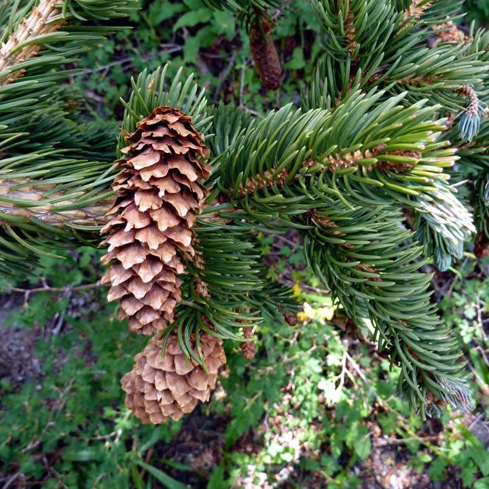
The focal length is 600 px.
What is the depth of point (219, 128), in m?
0.28
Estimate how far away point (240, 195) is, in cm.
24.0
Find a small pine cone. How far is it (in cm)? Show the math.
Position in the image: (155, 216)
Opposite edges: (136, 331), (171, 109)
Span in the image = sqrt((171 - 136)**2 + (331 - 109)**2) = 225 px
Physical span ~ 8.0 cm
Distance = focal length * physical span / span in the image = 600 * 8.0 / 225 = 21.3 cm
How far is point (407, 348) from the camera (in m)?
0.25
